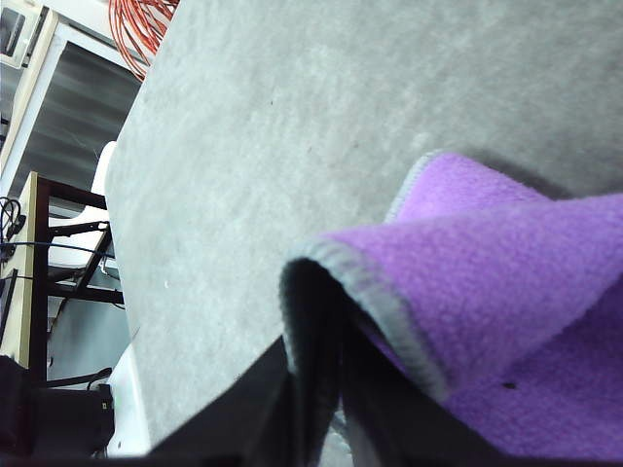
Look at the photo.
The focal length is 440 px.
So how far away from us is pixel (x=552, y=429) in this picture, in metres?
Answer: 0.127 metres
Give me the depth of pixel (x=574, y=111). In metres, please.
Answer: 0.158 metres
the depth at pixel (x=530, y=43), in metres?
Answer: 0.178 metres
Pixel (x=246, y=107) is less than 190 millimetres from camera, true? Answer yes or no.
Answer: no
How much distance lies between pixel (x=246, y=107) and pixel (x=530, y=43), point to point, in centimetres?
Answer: 22.2 centimetres
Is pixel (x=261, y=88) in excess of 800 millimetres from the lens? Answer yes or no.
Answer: no
